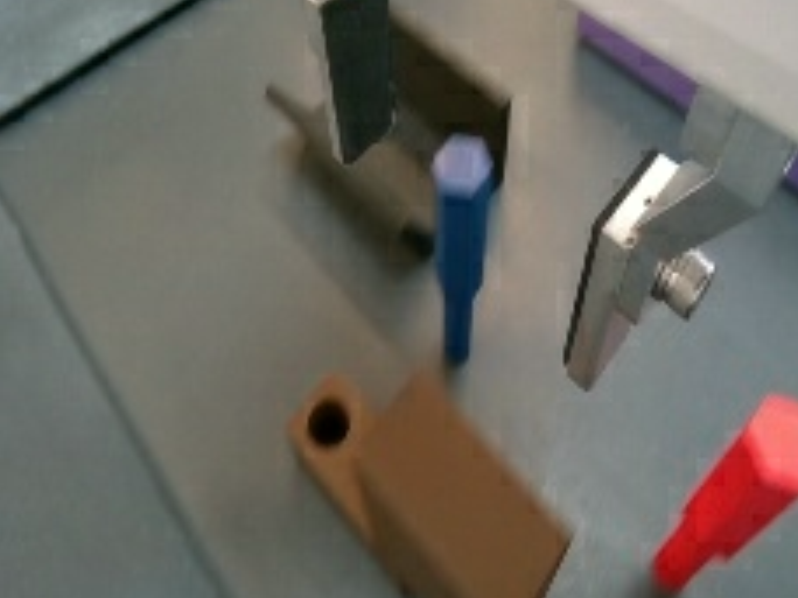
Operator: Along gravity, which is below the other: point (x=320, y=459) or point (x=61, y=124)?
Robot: point (x=61, y=124)
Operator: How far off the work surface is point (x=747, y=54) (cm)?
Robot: about 21 cm
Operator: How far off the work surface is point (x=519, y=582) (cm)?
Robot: about 10 cm
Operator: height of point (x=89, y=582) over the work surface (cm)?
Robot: about 4 cm
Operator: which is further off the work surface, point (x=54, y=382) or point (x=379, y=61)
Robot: point (x=379, y=61)
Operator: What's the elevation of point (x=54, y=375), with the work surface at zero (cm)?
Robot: about 2 cm
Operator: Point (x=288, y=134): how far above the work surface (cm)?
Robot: about 0 cm
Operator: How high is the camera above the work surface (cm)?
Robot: about 25 cm
